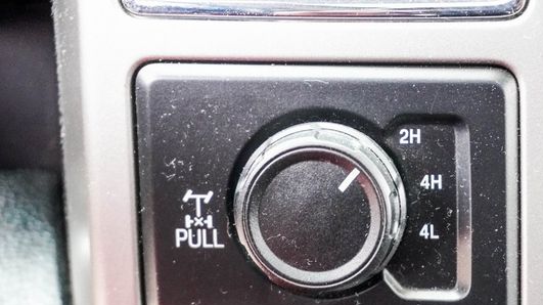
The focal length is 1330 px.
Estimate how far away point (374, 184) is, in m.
0.305
